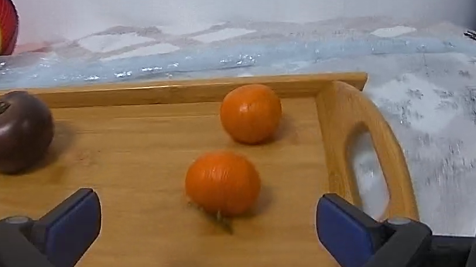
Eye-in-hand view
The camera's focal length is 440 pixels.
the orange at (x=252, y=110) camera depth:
28.9cm
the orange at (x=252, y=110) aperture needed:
4.2cm
